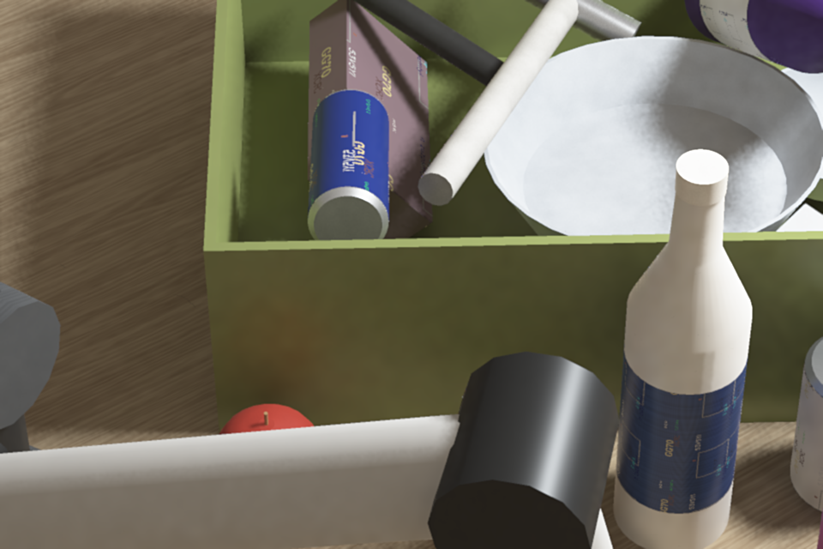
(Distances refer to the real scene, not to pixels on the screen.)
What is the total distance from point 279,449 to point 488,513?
11.5 centimetres

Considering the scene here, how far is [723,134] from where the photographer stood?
1897 millimetres

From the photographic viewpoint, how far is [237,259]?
1.669 metres

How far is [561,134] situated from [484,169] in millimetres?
86

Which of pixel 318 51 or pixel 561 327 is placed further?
pixel 318 51

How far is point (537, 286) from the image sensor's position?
1691 mm

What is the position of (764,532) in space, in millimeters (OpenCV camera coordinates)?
(230, 168, 1714)

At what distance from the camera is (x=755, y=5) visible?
1812 millimetres

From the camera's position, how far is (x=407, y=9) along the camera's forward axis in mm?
1930

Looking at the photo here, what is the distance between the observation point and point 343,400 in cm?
176.1

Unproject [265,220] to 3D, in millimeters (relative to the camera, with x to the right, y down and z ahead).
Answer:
(-107, -40, 1931)

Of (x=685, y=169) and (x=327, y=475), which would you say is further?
(x=685, y=169)

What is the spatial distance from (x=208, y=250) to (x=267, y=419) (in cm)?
11.7

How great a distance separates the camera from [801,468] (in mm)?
1716

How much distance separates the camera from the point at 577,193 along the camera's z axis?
6.086 feet

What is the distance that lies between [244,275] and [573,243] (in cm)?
21.0
